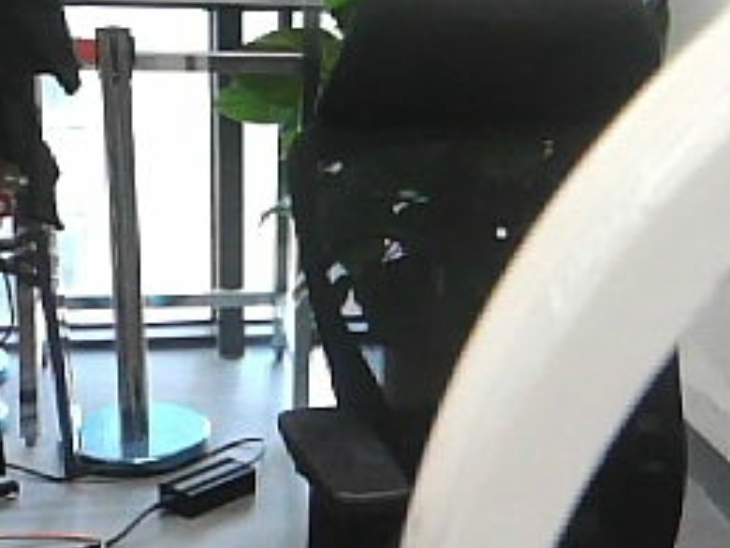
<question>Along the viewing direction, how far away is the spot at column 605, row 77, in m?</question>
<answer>It's 1.56m away.</answer>
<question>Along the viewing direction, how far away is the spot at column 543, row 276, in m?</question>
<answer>It's 0.08m away.</answer>
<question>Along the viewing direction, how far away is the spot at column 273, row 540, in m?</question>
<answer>It's 2.46m away.</answer>
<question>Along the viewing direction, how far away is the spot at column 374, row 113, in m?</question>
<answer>It's 1.51m away.</answer>
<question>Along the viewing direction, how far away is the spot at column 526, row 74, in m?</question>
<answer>It's 1.53m away.</answer>
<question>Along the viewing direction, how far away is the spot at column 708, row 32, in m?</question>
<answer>It's 0.09m away.</answer>
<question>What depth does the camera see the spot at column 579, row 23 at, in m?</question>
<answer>Approximately 1.52m.</answer>
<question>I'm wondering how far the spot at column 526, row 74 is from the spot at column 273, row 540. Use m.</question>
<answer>About 1.20m, straight-line.</answer>
